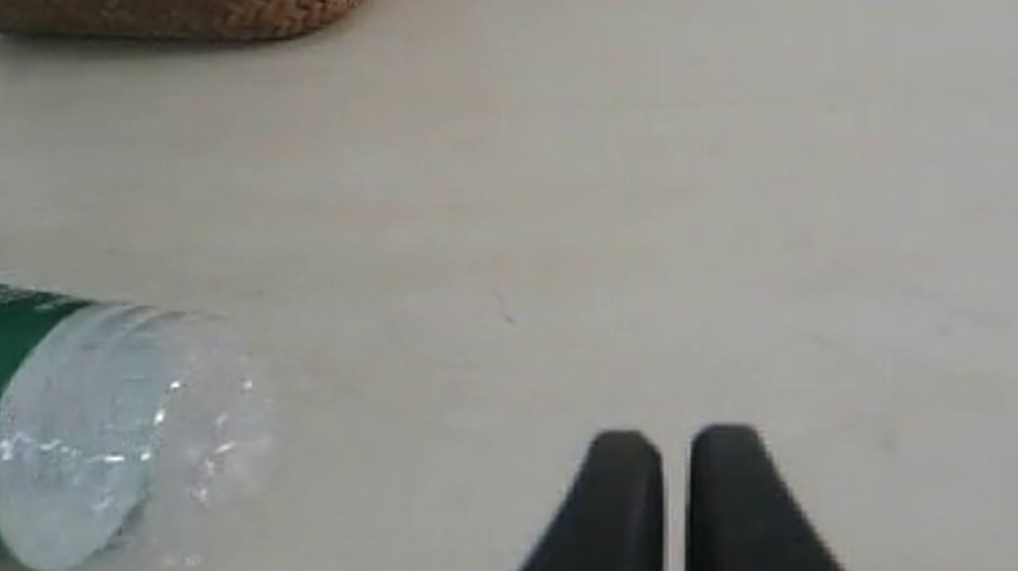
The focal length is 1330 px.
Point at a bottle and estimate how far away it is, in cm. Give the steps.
Pixel: (69, 437)
Endpoints: (14, 559), (54, 297)
Apparent span = sqrt((54 - 14)^2 + (559 - 297)^2) = 265 px
Actual span ≈ 5.7 cm
Depth = focal length * actual span / apparent span = 1330 * 5.7 / 265 = 28.6 cm
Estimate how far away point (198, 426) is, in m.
0.319
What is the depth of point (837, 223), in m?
0.409
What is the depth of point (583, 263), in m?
0.405
